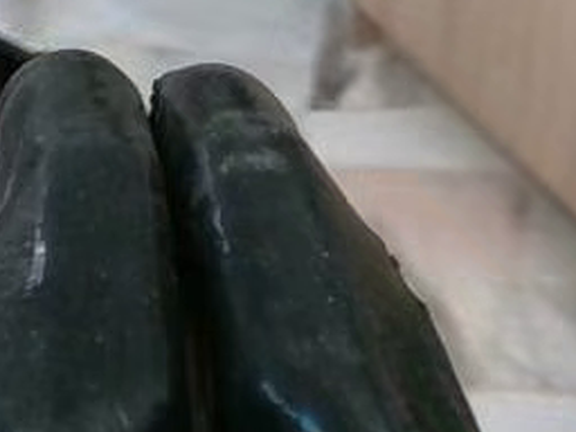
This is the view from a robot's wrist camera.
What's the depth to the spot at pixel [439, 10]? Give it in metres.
Roughly 1.140 meters
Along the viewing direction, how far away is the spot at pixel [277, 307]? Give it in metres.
Roughly 0.063 meters
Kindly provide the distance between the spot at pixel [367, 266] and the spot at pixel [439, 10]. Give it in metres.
Roughly 1.116 meters
